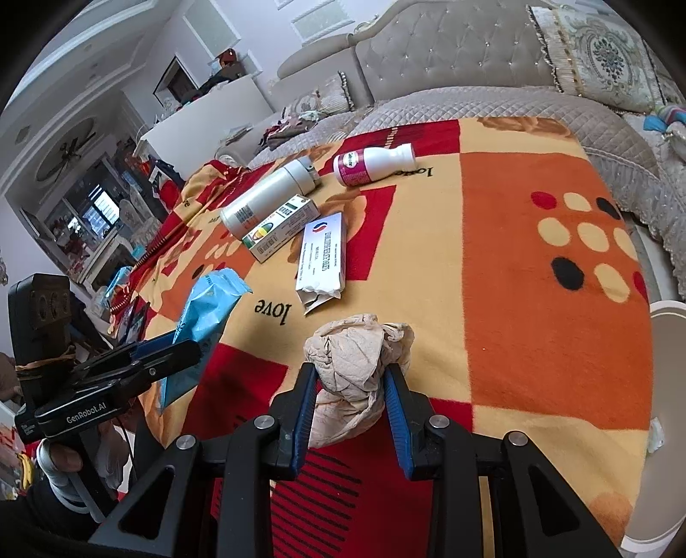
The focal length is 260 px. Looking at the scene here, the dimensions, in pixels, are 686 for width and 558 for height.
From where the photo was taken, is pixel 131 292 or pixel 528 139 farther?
pixel 131 292

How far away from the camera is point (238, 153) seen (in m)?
1.48

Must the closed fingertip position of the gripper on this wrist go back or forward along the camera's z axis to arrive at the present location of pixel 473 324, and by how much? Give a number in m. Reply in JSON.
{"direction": "forward", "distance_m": 0.032}

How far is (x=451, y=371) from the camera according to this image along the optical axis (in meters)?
0.15

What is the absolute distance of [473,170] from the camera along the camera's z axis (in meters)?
0.26

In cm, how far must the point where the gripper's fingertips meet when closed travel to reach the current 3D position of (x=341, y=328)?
2.7

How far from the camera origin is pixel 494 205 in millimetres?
215

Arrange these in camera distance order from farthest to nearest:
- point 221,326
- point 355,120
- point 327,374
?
point 355,120 > point 221,326 > point 327,374

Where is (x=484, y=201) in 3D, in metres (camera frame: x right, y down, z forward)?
(0.139, -0.104, 0.224)

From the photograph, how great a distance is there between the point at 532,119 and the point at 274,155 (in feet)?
4.43

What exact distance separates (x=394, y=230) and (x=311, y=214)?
129 mm

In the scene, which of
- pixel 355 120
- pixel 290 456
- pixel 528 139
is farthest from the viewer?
pixel 355 120

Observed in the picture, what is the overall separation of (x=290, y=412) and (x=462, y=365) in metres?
0.11

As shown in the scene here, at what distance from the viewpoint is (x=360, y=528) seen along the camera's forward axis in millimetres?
112

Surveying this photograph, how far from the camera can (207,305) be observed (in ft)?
0.54

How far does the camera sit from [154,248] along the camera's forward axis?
0.65 metres

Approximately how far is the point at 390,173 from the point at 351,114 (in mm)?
1375

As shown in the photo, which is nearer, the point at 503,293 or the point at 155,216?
the point at 503,293

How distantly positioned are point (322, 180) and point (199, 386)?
0.36 m

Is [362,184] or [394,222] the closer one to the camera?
[394,222]

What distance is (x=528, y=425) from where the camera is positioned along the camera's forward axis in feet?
0.35

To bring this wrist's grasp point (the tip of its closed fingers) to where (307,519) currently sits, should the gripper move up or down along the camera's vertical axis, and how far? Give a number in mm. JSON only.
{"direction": "down", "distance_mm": 99}

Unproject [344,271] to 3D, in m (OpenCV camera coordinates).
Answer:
(-0.001, -0.029, 0.229)

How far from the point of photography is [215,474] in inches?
2.40

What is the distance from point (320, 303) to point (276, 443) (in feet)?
0.52

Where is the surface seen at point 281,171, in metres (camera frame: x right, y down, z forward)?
(-0.099, -0.208, 0.367)

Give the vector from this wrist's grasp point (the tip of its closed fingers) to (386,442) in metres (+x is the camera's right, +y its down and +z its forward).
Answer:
(0.023, 0.045, 0.012)
